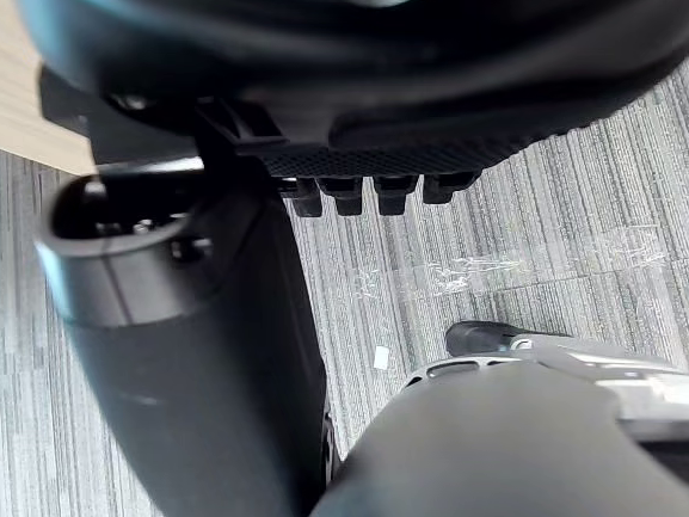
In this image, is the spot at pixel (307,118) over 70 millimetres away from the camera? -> nope
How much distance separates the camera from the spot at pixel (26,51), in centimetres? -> Maybe 37.1 centimetres.
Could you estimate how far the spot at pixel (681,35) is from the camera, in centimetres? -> Looks like 4.2 centimetres.
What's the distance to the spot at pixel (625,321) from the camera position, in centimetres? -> Roughly 54.3 centimetres from the viewpoint.
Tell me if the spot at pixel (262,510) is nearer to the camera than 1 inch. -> nope
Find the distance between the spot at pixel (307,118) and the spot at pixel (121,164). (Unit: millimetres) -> Roughly 25 millimetres in a straight line.
